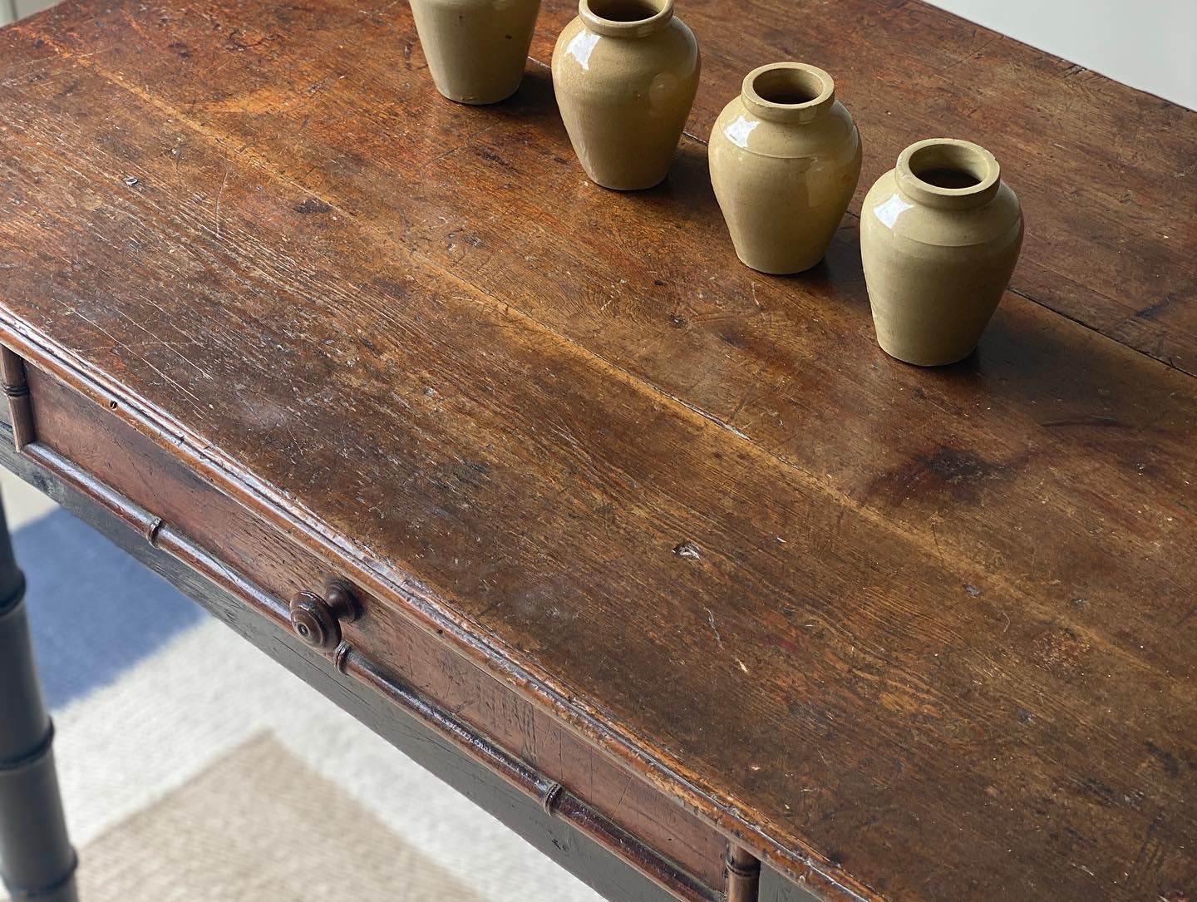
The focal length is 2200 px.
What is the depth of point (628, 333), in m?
1.147
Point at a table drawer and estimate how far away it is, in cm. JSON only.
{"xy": [370, 633], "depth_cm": 111.2}
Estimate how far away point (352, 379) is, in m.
1.117
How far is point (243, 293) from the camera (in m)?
1.167
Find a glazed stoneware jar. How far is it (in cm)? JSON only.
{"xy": [938, 250], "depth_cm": 108.1}
